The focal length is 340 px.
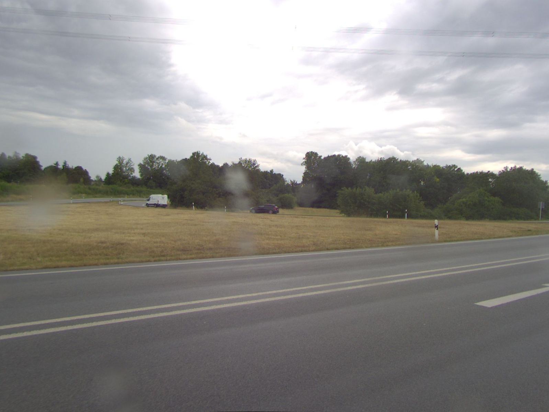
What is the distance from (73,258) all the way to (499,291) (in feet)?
31.8

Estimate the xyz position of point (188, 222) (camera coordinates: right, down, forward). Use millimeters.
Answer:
(-5813, 1079, 22593)

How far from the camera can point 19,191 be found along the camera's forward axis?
70.0 meters

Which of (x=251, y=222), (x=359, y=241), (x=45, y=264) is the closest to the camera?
(x=45, y=264)

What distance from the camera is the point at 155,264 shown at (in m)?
8.13

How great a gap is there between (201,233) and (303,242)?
4.67 m

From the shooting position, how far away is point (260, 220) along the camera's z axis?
25.1 meters

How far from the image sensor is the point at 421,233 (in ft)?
65.5

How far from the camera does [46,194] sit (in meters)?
73.7

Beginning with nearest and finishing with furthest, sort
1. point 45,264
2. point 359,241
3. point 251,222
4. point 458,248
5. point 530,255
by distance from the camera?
point 45,264 → point 530,255 → point 458,248 → point 359,241 → point 251,222

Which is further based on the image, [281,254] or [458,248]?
[458,248]

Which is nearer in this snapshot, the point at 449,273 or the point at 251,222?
the point at 449,273

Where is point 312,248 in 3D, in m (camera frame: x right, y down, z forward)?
(1.33, 1.46, 12.05)

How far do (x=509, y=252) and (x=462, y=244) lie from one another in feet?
6.27

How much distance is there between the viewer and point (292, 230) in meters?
18.2

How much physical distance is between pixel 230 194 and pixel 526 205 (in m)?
58.9

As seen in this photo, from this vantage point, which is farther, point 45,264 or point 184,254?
point 184,254

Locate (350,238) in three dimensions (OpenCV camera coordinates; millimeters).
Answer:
(3569, 1503, 16292)

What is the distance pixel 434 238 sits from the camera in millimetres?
16830

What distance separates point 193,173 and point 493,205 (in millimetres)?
61315

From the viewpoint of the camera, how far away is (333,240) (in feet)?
51.5

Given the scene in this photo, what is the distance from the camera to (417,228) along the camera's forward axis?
22.3 meters

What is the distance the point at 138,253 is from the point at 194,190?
5892cm
